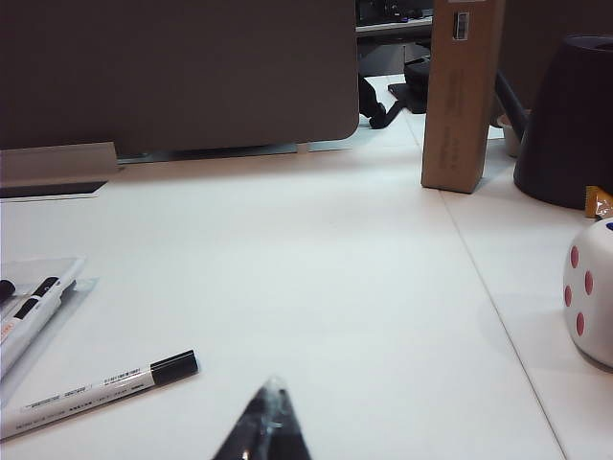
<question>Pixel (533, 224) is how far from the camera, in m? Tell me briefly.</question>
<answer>Depth: 0.483 m.</answer>
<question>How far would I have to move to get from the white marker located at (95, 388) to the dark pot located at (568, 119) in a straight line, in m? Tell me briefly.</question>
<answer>The distance is about 0.531 m.</answer>
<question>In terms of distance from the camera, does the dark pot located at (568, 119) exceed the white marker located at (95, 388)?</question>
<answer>Yes.</answer>
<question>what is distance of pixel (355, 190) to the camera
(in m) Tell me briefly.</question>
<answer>0.611 m or so.</answer>
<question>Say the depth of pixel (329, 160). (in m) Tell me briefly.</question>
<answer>Maybe 0.733 m.</answer>
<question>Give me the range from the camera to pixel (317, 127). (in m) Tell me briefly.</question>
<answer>Maybe 0.751 m.</answer>
